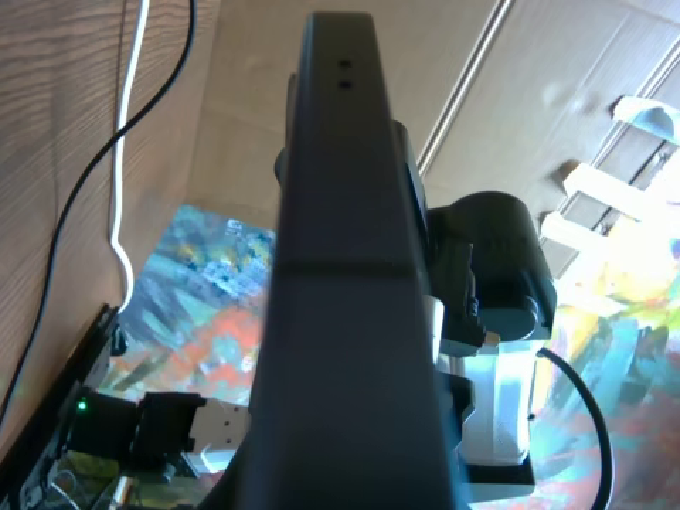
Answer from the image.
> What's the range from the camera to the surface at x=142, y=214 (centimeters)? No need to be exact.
~63 cm
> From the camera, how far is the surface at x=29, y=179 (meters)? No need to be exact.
~0.30 m
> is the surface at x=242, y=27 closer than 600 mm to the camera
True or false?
false
